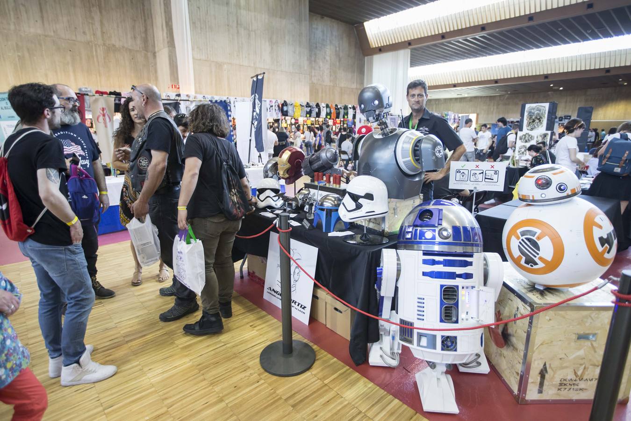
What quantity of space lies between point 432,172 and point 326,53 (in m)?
11.1

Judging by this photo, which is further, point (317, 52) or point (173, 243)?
point (317, 52)

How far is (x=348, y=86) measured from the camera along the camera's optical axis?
13312mm

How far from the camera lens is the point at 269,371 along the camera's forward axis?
2.13m

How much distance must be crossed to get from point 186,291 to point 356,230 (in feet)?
5.00

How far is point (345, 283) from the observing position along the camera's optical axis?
2.18m

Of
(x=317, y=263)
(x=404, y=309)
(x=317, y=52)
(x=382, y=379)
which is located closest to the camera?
(x=404, y=309)

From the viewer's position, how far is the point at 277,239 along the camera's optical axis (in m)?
2.80

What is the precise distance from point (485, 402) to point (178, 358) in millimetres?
1944

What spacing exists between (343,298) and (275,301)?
96 centimetres

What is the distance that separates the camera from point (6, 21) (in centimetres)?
656

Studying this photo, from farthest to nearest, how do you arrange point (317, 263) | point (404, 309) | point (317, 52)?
point (317, 52) → point (317, 263) → point (404, 309)

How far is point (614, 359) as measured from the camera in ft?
3.56

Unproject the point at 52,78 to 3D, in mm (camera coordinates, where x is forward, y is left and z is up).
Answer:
(7289, 5784, 2894)

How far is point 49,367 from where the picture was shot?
6.95 ft

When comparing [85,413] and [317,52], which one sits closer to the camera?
[85,413]

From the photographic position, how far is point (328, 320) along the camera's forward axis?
2604 mm

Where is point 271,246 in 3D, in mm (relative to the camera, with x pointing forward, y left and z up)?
(2887, 381, -316)

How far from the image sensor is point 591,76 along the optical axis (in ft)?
42.7

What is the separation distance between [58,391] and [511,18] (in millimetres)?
11513

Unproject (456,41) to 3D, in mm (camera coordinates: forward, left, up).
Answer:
(12023, -5131, 6131)

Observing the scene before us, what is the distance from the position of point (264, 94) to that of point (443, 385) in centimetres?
956

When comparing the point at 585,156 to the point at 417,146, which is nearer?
the point at 417,146
